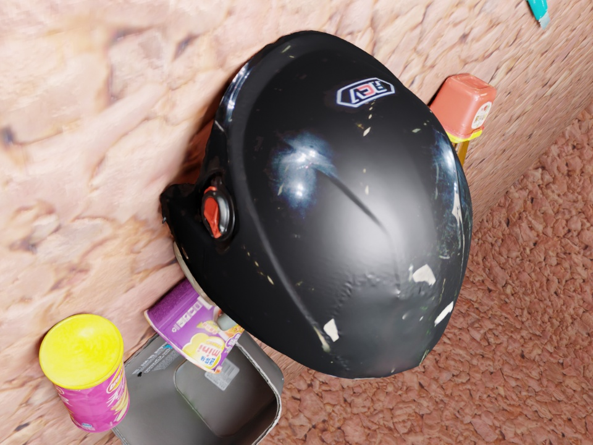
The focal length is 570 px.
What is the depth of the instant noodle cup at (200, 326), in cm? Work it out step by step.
Edges: (150, 307), (221, 369)
True size ≈ 11.1 cm
Apparent size = √((221 - 150)² + (369 - 307)²) = 94 px
Depth = focal length × true size / apparent size = 570 × 11.1 / 94 = 67.3 cm
